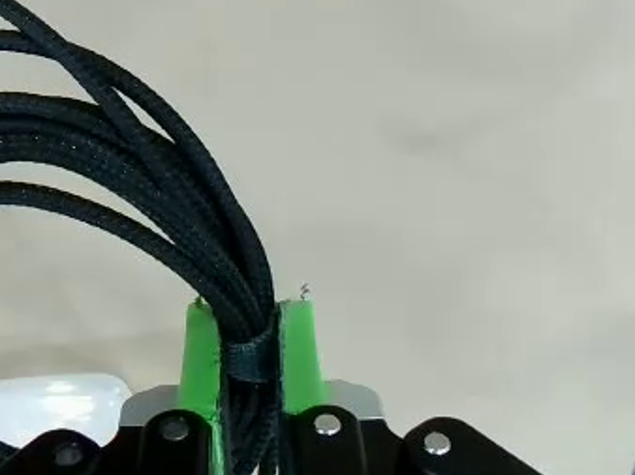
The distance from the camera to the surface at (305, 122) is 35.9 centimeters.
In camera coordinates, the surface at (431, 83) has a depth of 34.9 centimeters.
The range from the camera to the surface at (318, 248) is 40.1 centimeters.
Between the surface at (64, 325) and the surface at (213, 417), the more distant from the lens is the surface at (64, 325).
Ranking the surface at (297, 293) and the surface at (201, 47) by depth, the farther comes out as the surface at (297, 293).
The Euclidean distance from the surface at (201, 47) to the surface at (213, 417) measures 26.1 centimeters.
